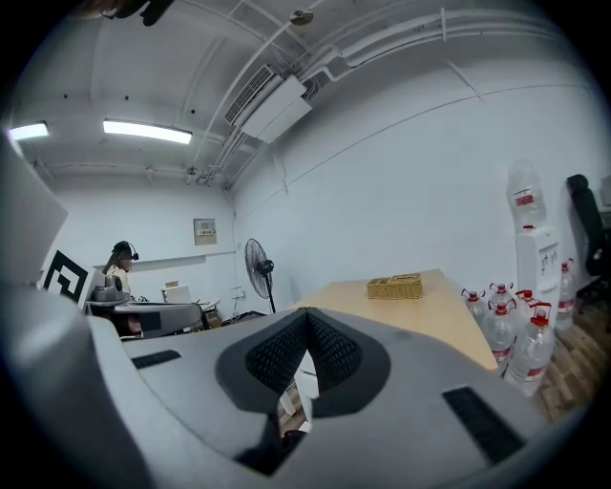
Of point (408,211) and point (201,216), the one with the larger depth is point (201,216).
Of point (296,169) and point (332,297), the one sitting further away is point (296,169).
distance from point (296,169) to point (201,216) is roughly 2.45 m
